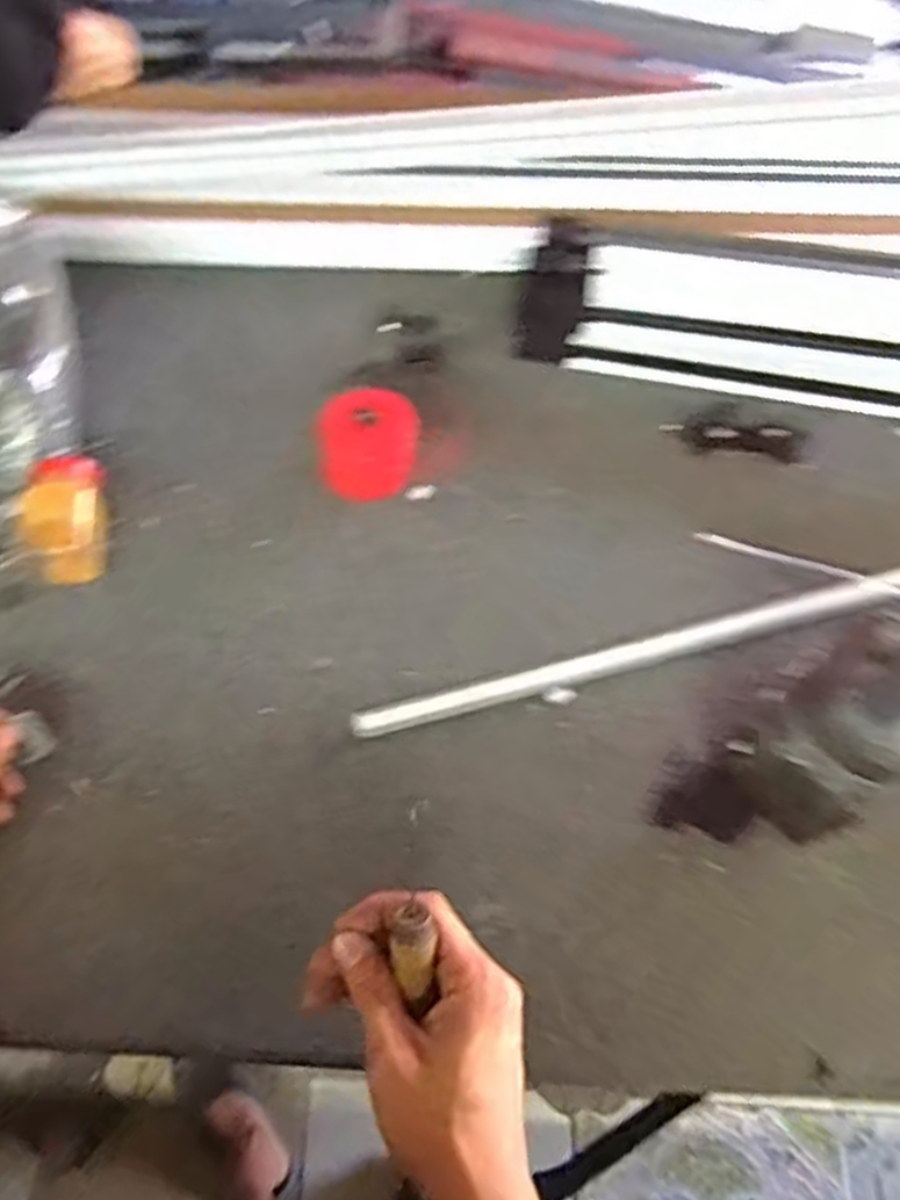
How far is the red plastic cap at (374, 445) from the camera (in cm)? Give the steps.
Endpoints: (362, 386), (362, 503)
True span ≈ 8.6 cm
Span in the image = 503 - 386 = 117 px
Focal length ≈ 900 px
Depth = focal length × true span / span in the image = 900 × 8.6 / 117 = 66.2 cm
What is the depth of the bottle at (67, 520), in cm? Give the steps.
Endpoints: (62, 455), (62, 585)
True span ≈ 9.3 cm
Span in the image = 585 - 455 = 130 px
Depth = focal length × true span / span in the image = 900 × 9.3 / 130 = 64.4 cm
